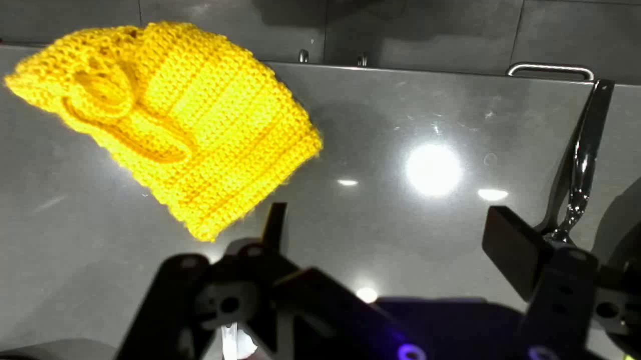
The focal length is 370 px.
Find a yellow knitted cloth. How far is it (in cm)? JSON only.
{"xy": [200, 120], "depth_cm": 34.3}
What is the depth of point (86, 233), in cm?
41.5
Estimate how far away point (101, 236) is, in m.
0.415
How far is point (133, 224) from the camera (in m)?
0.409
